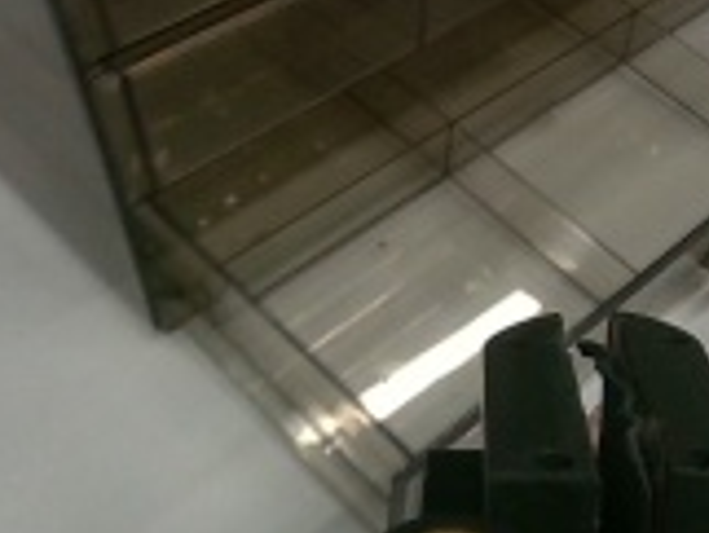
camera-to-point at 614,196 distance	250mm
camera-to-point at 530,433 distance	83mm
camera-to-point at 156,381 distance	219mm
